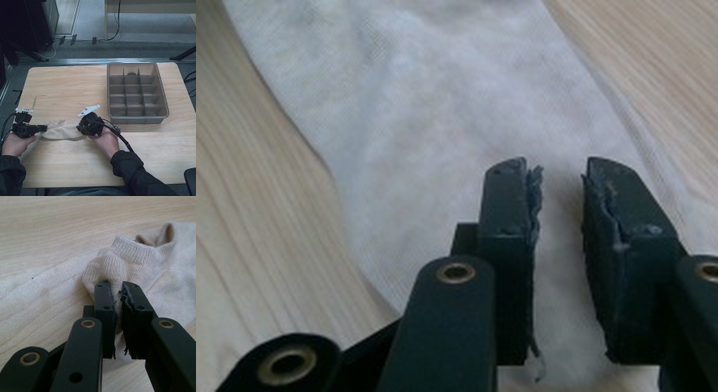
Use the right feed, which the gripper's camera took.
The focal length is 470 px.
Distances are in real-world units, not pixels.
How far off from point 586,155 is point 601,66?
0.141 ft

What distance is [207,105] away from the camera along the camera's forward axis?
0.18 metres

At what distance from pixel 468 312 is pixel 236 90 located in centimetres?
15.2

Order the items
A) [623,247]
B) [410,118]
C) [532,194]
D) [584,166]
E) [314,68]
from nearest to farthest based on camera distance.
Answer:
[623,247] → [532,194] → [584,166] → [410,118] → [314,68]

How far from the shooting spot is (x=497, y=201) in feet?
0.28

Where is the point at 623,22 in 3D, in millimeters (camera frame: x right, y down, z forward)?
(56, -58, 151)

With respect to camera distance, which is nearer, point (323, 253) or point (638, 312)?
point (638, 312)

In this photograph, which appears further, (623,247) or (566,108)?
(566,108)

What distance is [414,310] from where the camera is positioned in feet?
0.21

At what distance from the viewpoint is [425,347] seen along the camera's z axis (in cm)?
5.8

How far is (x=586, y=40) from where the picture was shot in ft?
0.50

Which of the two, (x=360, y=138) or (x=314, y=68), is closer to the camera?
(x=360, y=138)

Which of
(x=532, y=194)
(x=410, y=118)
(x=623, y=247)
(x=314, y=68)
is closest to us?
(x=623, y=247)

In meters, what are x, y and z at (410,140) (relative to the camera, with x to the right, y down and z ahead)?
(-0.013, -0.016, 0.137)

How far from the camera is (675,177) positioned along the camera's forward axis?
0.13m

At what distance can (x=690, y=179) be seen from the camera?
12.5 centimetres

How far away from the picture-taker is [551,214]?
11.2 centimetres

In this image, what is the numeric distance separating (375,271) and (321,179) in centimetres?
4.5

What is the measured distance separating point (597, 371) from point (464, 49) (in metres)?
0.10

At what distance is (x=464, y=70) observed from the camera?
14.6cm

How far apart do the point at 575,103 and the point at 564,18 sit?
0.148 feet

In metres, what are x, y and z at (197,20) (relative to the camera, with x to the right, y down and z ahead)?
(-0.104, -0.071, 0.202)

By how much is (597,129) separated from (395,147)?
56mm
